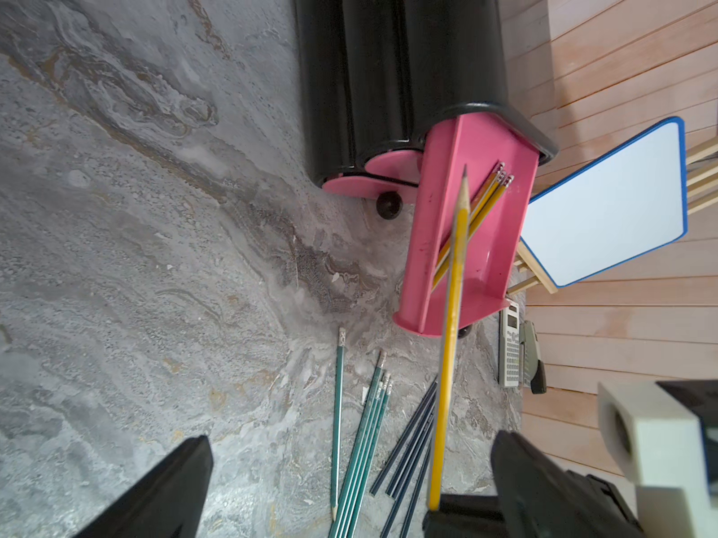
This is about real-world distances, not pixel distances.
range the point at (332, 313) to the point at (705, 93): 0.71 m
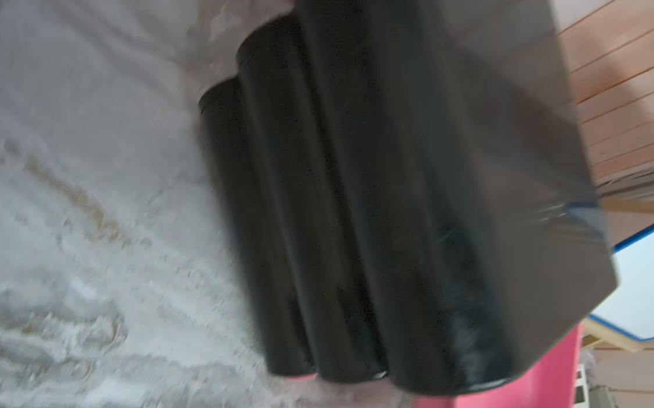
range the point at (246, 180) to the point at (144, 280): 0.09 m
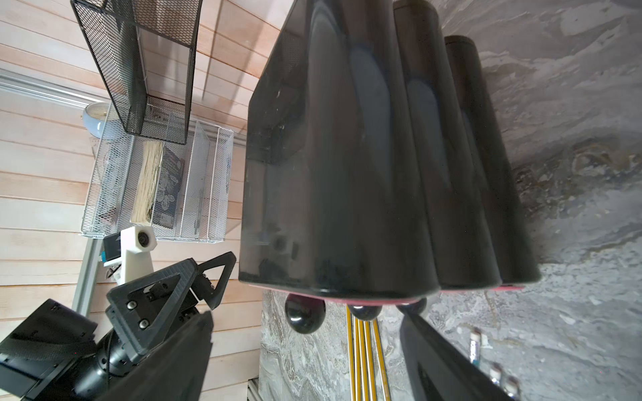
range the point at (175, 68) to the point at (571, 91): 0.67 m
